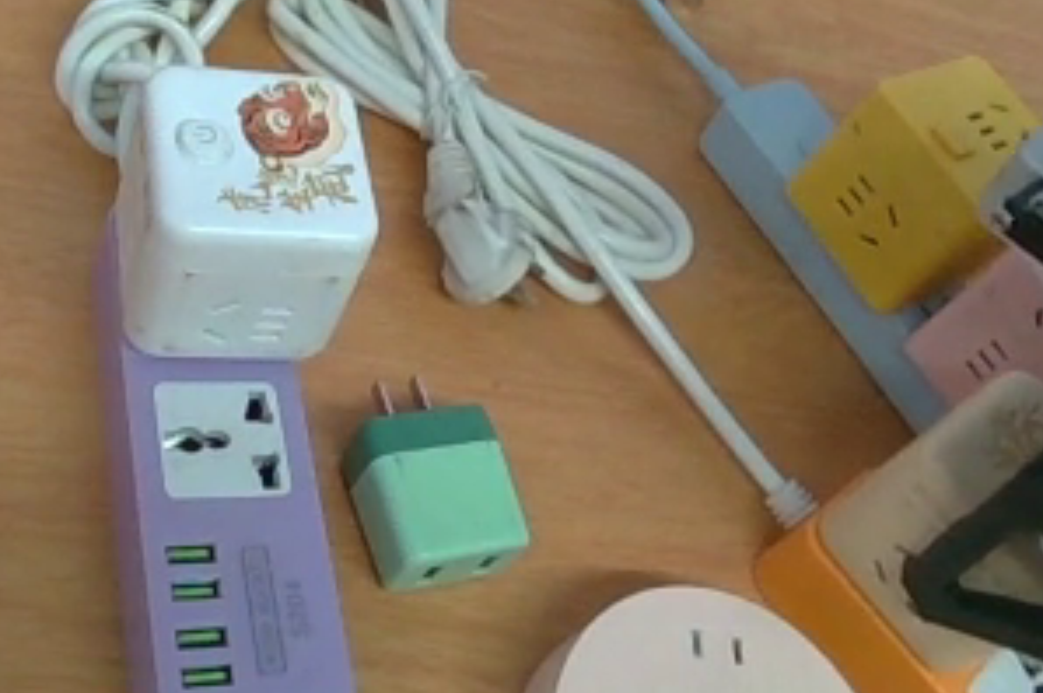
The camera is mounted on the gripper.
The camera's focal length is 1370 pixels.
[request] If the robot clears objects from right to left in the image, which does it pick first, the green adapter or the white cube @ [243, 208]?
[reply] the green adapter
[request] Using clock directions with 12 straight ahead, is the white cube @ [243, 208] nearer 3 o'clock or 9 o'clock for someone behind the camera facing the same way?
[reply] 9 o'clock
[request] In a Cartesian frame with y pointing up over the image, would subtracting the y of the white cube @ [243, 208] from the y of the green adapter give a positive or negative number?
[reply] negative
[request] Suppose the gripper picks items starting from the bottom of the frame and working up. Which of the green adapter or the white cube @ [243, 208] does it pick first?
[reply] the green adapter
